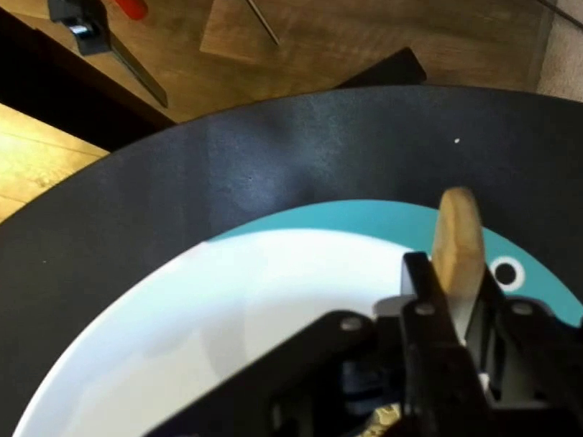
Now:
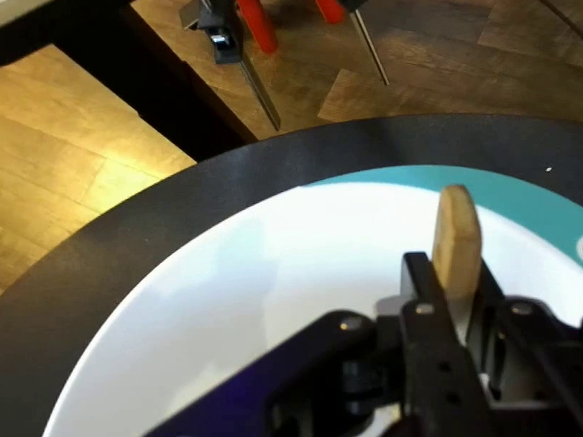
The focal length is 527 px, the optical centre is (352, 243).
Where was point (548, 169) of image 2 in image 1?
[457, 140]
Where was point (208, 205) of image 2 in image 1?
[107, 213]
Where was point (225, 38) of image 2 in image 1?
[87, 27]
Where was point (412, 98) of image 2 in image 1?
[299, 21]
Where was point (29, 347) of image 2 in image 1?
out of view
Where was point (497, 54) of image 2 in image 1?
out of view
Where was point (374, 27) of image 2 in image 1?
out of view
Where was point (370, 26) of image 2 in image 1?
out of view
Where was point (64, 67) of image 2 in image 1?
out of view
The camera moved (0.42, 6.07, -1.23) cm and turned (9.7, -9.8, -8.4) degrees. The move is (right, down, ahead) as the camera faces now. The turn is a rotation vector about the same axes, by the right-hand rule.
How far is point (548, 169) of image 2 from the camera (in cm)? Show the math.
Same point in image 1: (457, 140)
Lens distortion: small
Without the rotation = (457, 140) rotated by (-9.7, 9.8, 8.4) degrees = (560, 251)
Disparity in y = 251 - 169 = 82 px
Pixels from centre = 251 - 243 = 8 px
Depth = (focal length × move down - pixels from centre × move ahead) / disparity = (527 × 6.07 - 8 × (-1.23)) / 82 = (3198.89 - (-9.84)) / 82 = 3208.73 / 82 = 39.1 cm
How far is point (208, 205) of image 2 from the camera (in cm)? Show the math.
Same point in image 1: (107, 213)
Lens distortion: small
Without the rotation = (107, 213) rotated by (-9.7, 9.8, 8.4) degrees = (210, 274)
Disparity in y = 274 - 205 = 69 px
Pixels from centre = 274 - 243 = 31 px
Depth = (focal length × move down - pixels from centre × move ahead) / disparity = (527 × 6.07 - 31 × (-1.23)) / 69 = (3198.89 - (-38.13)) / 69 = 3237.02 / 69 = 46.9 cm
